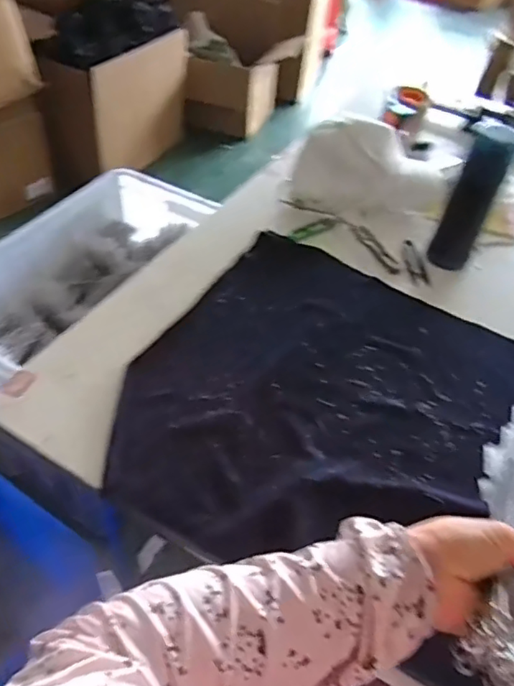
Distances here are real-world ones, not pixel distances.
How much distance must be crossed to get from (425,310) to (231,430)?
1.117 ft

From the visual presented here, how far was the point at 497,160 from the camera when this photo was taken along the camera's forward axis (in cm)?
75.2

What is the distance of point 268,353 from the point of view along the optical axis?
0.69 m

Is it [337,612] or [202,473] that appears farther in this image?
[202,473]

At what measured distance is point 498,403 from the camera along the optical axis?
690mm

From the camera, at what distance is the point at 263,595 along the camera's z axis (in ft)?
1.06

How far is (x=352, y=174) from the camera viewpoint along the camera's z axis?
2.963ft

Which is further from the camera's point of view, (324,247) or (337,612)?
(324,247)

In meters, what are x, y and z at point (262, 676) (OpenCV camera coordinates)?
(0.003, 0.184, 0.310)

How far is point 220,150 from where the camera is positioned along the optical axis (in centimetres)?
249.5

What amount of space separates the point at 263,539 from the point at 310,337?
0.27m

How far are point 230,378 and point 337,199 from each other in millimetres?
404

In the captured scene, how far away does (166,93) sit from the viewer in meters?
2.17

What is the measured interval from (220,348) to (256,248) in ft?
0.71

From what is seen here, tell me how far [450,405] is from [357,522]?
364mm

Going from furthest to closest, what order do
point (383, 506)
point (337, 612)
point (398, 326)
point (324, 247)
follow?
1. point (324, 247)
2. point (398, 326)
3. point (383, 506)
4. point (337, 612)

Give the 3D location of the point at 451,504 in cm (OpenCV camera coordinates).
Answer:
(19.6, 16.3, 57.8)

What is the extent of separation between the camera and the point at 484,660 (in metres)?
0.31

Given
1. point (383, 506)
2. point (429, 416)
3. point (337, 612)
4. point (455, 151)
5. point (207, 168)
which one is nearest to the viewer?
point (337, 612)

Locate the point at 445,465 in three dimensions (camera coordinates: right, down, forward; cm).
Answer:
(20.3, 13.2, 62.0)

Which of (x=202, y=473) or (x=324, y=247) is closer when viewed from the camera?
(x=202, y=473)

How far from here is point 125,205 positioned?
137.3cm

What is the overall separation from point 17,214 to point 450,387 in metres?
1.81
